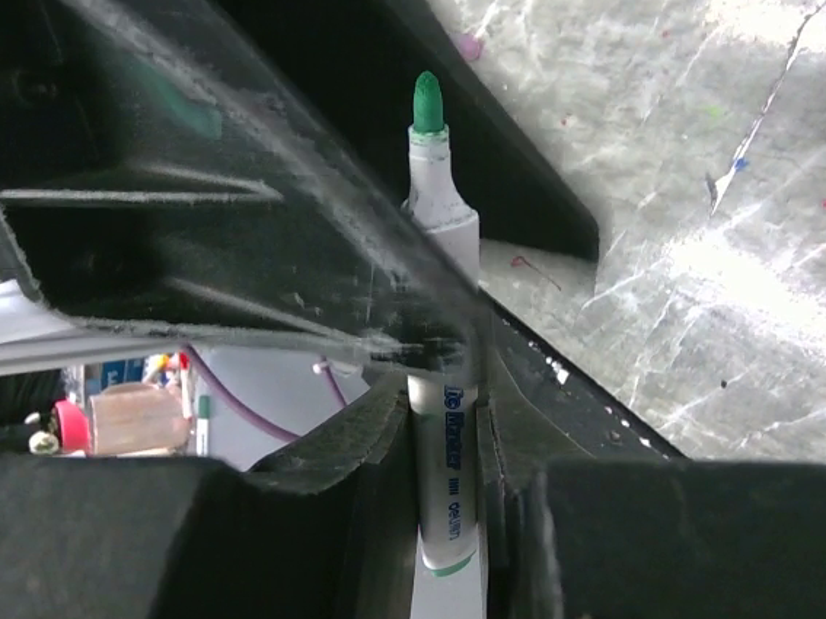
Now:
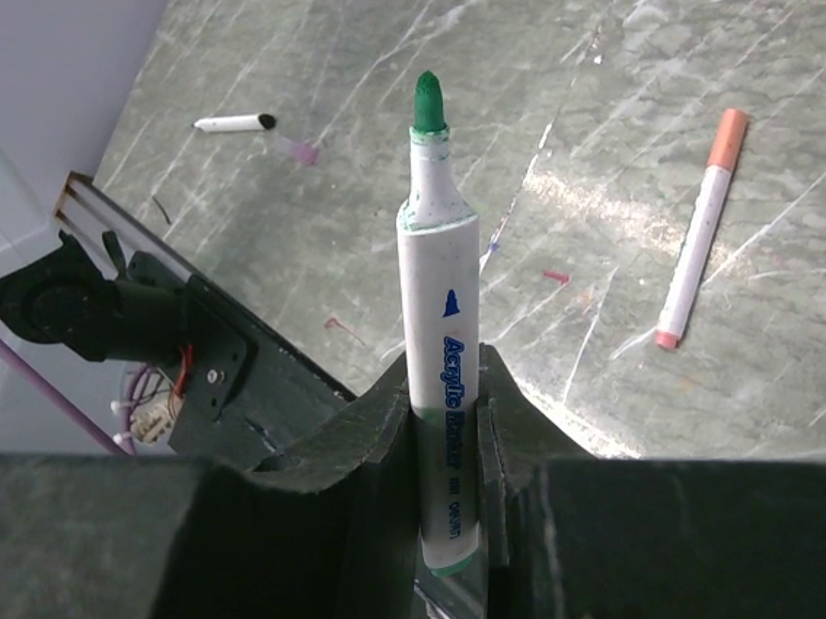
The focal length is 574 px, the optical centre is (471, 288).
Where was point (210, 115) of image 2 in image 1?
hidden
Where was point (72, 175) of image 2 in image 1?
hidden
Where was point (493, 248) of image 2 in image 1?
[738, 166]
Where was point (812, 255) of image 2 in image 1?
out of view
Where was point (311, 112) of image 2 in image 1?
out of view
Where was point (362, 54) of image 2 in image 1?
out of view
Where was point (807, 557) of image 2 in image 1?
on the gripper
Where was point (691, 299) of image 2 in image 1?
out of view
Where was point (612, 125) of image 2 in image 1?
out of view
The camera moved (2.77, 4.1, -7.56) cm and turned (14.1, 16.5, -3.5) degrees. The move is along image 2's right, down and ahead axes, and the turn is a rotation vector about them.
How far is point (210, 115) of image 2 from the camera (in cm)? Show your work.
Match in image 1: hidden, so can't triangulate
Estimated depth ≈ 52.8 cm
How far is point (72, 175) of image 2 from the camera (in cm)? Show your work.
Match in image 1: hidden, so can't triangulate
Estimated depth ≈ 63.9 cm
